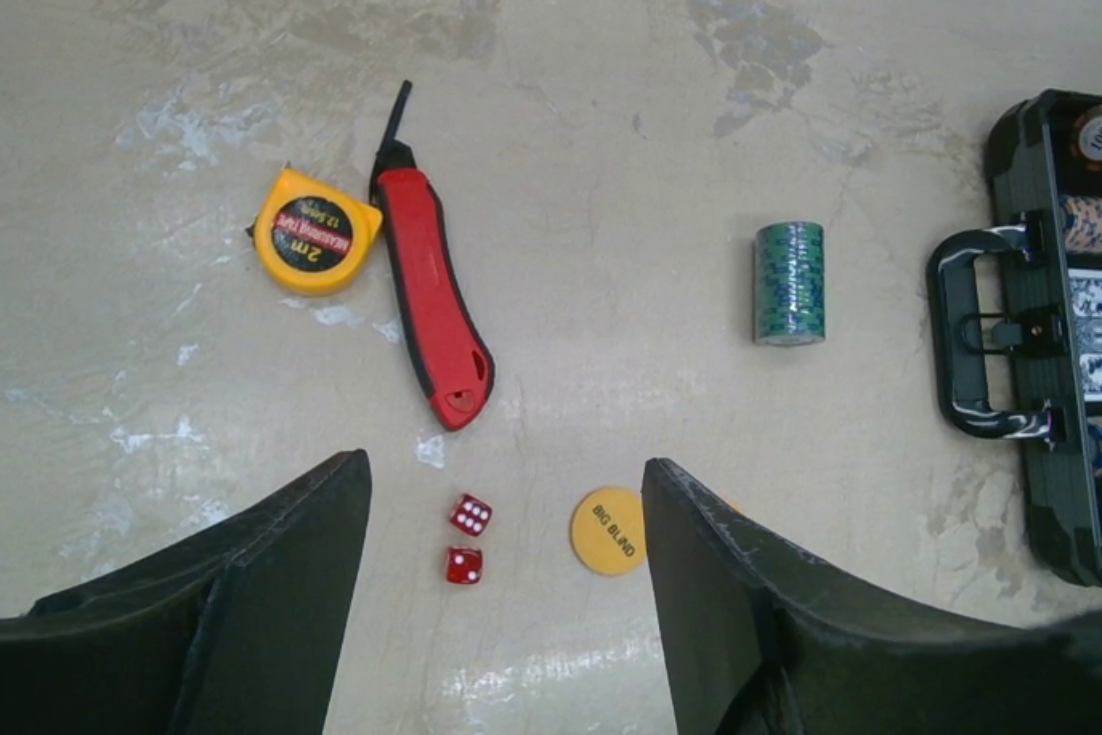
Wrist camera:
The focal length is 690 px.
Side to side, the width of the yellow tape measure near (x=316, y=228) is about six centimetres.
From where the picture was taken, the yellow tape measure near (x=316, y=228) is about thirty-five centimetres away.
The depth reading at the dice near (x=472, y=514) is thirty-six centimetres.
